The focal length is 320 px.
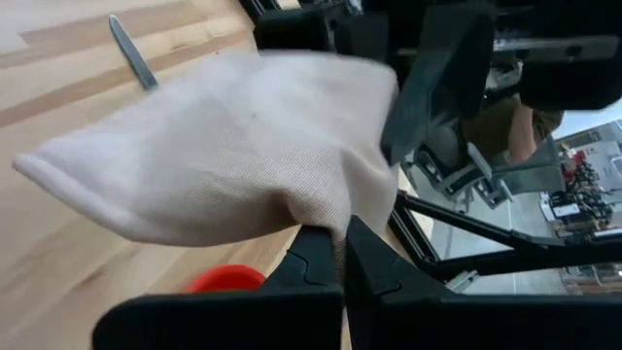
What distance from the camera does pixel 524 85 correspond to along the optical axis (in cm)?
17.3

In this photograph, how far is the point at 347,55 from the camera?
0.543 feet

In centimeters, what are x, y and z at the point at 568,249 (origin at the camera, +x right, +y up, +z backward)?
(42.1, -11.8, -51.4)

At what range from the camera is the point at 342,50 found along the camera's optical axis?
0.552 ft

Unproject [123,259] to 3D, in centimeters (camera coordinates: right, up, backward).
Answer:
(-17.3, -7.4, -28.5)

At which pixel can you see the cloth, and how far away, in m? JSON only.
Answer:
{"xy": [224, 155], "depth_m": 0.103}

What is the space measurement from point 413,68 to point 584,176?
15.854 ft

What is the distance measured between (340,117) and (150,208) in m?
0.073

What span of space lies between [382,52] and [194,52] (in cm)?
34.3

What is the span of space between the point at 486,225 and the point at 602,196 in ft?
14.519

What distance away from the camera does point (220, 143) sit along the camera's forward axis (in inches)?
4.22

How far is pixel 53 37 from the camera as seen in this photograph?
0.300 m

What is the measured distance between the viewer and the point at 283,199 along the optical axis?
0.093 m

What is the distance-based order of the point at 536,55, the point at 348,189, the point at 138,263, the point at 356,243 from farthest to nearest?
the point at 138,263
the point at 536,55
the point at 348,189
the point at 356,243

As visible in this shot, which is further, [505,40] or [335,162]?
[505,40]

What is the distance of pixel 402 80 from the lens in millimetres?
176

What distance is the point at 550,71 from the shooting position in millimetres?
162

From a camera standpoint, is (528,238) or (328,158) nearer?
(328,158)
